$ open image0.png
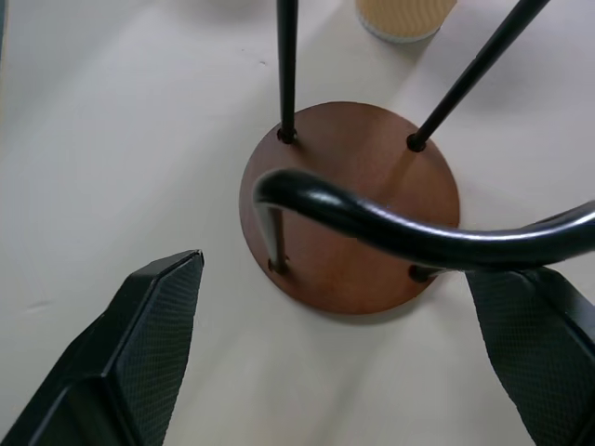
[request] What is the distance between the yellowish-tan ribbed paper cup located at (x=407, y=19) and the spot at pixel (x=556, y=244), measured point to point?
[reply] 17.8 centimetres
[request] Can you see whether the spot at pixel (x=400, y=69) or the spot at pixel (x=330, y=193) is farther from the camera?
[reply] the spot at pixel (x=400, y=69)
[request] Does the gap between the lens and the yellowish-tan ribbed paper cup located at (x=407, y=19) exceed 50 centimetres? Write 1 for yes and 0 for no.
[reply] 0
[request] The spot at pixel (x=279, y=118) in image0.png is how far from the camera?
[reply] 19.6 centimetres
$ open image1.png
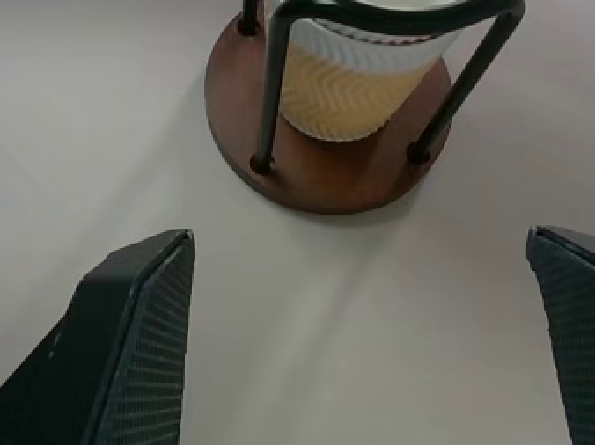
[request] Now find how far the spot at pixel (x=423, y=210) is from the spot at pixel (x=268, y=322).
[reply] 7.9 centimetres
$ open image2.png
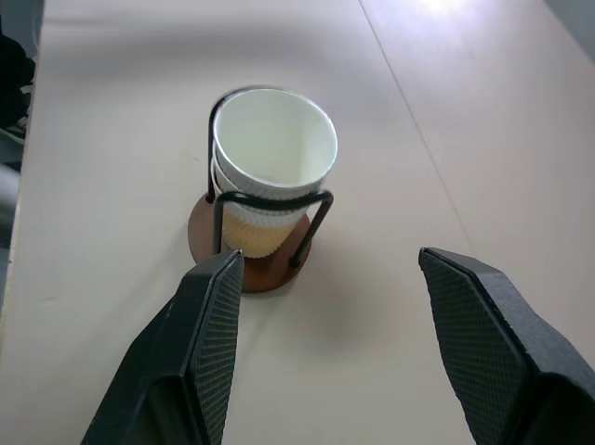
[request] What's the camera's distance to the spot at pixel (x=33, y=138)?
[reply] 31.5 centimetres
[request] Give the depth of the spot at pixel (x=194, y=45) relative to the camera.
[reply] 40.6 centimetres
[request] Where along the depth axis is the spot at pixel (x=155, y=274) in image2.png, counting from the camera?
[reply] 28.6 centimetres
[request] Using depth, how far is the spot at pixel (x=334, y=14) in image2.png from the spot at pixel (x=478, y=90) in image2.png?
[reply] 21.9 centimetres
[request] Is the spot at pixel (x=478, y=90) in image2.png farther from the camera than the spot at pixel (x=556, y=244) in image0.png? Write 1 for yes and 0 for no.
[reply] 1
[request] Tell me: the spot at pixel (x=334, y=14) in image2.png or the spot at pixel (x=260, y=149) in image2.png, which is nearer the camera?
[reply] the spot at pixel (x=260, y=149) in image2.png
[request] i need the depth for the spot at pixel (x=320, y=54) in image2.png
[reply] 44.8 centimetres
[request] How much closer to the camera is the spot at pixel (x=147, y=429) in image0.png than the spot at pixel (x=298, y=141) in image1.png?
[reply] 21.6 centimetres
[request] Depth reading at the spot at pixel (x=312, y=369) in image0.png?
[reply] 16.5 centimetres
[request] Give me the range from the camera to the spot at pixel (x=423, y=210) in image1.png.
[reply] 29.0 centimetres
